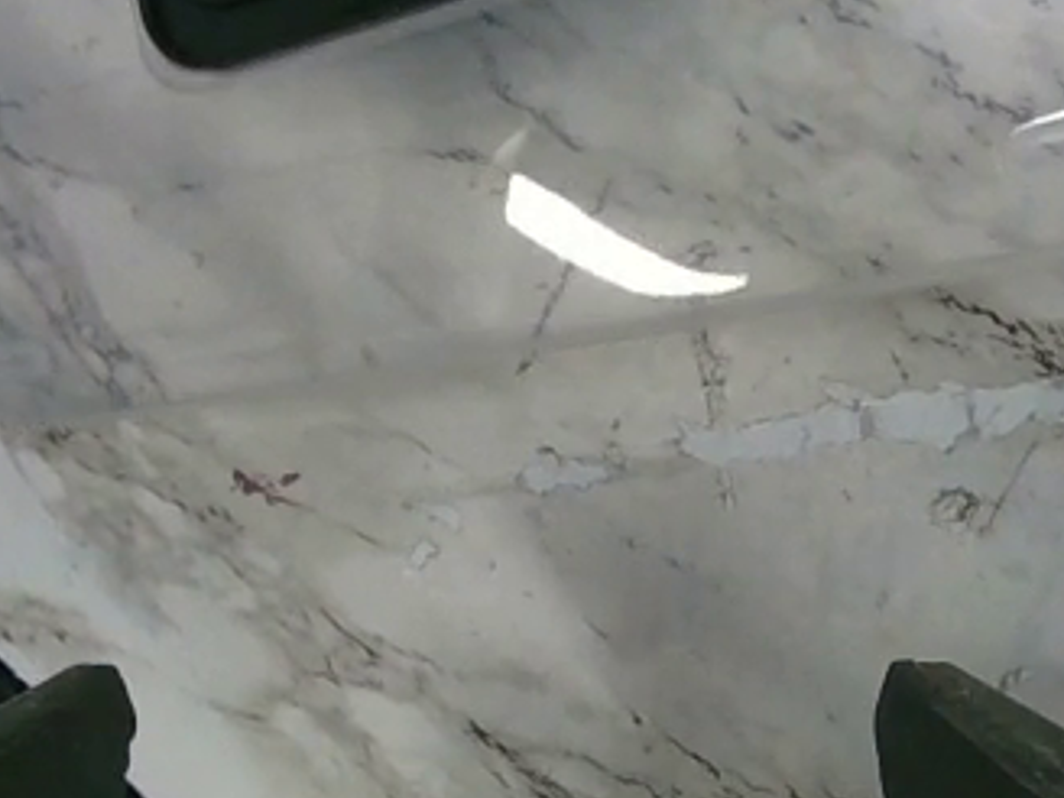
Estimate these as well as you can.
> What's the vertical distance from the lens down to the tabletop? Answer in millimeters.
175
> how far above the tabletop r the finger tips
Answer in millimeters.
51
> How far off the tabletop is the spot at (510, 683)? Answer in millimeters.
0
